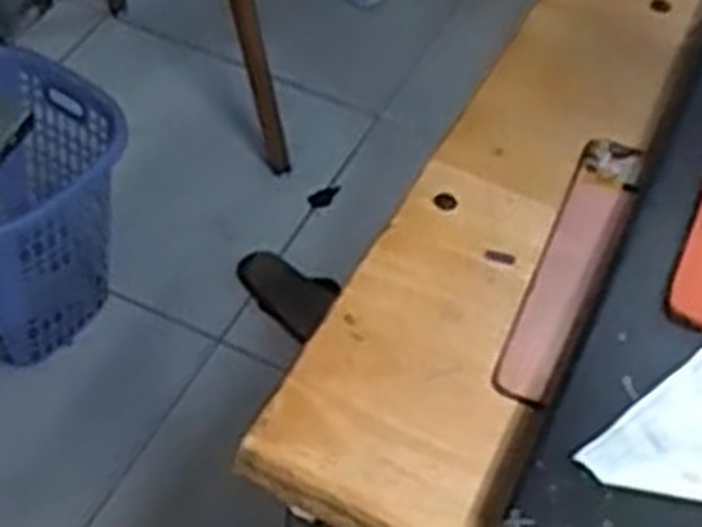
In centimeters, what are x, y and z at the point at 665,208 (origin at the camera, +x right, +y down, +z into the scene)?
(13.1, -2.2, 51.1)

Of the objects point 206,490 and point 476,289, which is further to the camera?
point 206,490

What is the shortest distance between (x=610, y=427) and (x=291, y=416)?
0.121m

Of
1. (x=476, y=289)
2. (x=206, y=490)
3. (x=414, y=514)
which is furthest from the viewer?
(x=206, y=490)

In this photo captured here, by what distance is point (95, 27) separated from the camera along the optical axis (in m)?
2.275

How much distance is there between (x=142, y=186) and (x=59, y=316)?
1.122 feet

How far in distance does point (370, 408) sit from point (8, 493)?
1338 millimetres

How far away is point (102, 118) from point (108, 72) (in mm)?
635

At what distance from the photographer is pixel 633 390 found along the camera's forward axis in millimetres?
450

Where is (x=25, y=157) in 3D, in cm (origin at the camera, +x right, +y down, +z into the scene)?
(-49.9, -16.1, 176.9)

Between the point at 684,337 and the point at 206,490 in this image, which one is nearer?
the point at 684,337

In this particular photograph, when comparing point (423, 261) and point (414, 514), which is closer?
point (414, 514)

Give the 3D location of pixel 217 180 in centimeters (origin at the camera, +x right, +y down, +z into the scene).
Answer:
(-22.9, -13.9, 199.1)

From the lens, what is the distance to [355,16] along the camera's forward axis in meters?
2.270

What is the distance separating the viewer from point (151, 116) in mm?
2045

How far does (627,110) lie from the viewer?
0.576 meters

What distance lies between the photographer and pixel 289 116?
2109 mm

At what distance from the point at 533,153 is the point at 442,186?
0.050 meters

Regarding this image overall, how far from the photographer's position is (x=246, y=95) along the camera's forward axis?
6.690 ft

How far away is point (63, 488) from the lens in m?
1.681

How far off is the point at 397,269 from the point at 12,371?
4.606 feet

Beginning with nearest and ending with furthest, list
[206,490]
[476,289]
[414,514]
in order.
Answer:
[414,514] < [476,289] < [206,490]

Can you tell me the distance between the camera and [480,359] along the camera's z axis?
480mm
